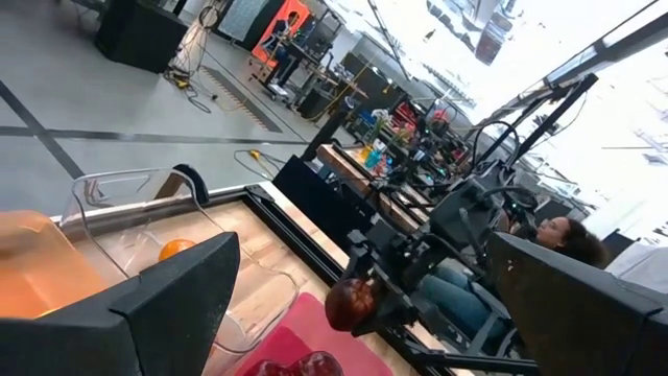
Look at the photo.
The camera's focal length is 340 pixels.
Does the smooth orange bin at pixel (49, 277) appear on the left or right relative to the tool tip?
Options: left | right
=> left
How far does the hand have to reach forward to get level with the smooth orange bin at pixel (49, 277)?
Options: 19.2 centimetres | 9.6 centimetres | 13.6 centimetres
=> 19.2 centimetres
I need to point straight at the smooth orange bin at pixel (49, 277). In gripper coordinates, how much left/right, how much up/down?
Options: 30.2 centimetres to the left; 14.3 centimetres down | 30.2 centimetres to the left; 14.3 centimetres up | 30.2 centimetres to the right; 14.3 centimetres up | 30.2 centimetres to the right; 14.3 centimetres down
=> 30.2 centimetres to the left; 14.3 centimetres down
